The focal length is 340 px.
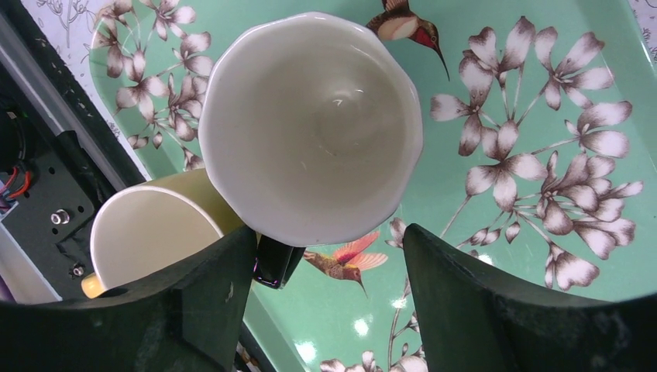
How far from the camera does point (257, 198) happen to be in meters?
0.137

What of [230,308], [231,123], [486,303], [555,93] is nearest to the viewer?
[486,303]

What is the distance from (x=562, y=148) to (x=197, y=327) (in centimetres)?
22.3

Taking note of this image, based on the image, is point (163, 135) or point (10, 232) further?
point (10, 232)

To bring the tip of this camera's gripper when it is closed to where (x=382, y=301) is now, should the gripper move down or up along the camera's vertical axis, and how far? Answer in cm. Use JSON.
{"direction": "down", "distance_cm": 6.7}

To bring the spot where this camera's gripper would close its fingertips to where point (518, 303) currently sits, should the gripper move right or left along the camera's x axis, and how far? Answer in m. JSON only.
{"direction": "right", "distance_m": 0.035}

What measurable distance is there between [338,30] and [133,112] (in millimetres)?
210

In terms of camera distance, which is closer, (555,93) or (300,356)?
(555,93)

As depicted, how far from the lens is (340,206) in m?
0.141

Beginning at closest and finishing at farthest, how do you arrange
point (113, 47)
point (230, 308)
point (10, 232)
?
point (230, 308)
point (113, 47)
point (10, 232)

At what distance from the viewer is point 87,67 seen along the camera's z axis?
0.265 metres

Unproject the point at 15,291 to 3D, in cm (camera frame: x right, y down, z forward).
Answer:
(-32.0, 10.2, 33.6)

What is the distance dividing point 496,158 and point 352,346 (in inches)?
7.12

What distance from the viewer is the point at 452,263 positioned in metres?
0.094

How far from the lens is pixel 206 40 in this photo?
236mm

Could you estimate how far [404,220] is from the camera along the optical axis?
23.6 centimetres

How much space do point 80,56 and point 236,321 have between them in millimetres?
271

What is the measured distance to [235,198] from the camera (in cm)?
13.2

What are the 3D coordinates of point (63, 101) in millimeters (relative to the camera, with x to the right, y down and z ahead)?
(-234, -77, 290)

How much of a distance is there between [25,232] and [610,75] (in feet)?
1.566

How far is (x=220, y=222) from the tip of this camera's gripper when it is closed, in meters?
0.050

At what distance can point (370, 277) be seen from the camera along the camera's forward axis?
9.91 inches

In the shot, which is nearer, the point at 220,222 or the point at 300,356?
the point at 220,222

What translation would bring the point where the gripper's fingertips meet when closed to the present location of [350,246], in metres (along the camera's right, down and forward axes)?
(0.015, 0.023, 0.100)

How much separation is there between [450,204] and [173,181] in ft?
0.561

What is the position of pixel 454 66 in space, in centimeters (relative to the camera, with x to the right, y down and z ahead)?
(7.6, -7.7, 20.7)

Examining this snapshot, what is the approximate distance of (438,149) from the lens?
220mm
